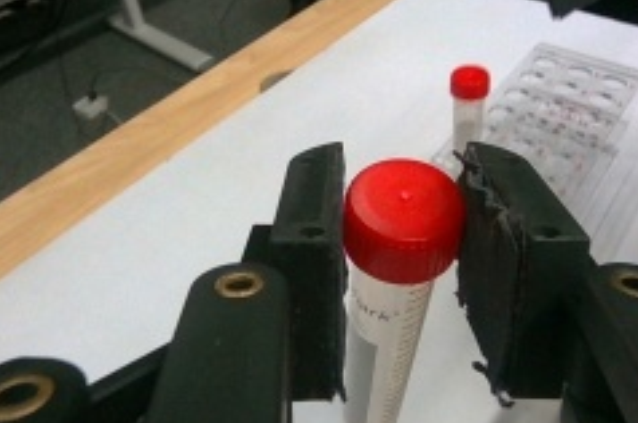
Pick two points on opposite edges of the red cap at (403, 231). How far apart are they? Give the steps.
True size ≈ 2.0 cm
Edges: (403, 159), (403, 282)
Size in the image = 282 - 159 = 123 px
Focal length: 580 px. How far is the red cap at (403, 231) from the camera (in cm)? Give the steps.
Distance = focal length · true size / size in the image = 580 · 2.0 / 123 = 9.4 cm
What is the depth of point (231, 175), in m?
0.452
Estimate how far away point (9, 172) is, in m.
1.452
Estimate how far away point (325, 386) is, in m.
0.080
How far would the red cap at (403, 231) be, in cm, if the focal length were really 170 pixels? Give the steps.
Distance = focal length · true size / size in the image = 170 · 2.0 / 123 = 2.8 cm
